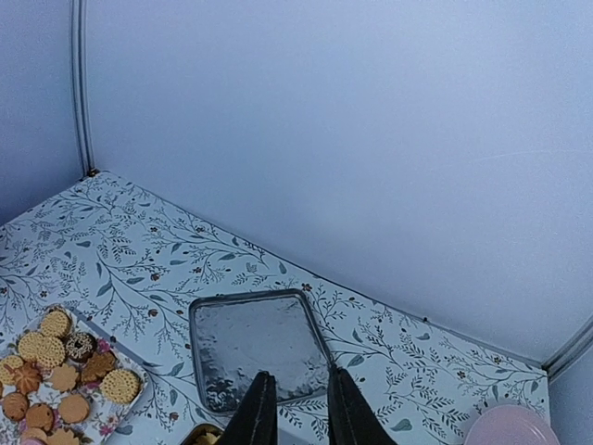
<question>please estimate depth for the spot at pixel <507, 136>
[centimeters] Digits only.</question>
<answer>33.7</answer>
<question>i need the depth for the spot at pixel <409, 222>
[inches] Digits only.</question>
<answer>17.8</answer>
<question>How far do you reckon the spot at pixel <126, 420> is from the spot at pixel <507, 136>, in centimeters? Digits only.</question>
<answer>59.0</answer>
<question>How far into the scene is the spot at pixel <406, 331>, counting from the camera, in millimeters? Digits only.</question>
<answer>477</answer>
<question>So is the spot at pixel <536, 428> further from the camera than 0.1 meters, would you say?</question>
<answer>Yes</answer>
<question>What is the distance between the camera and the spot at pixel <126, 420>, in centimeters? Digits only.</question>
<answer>28.6</answer>
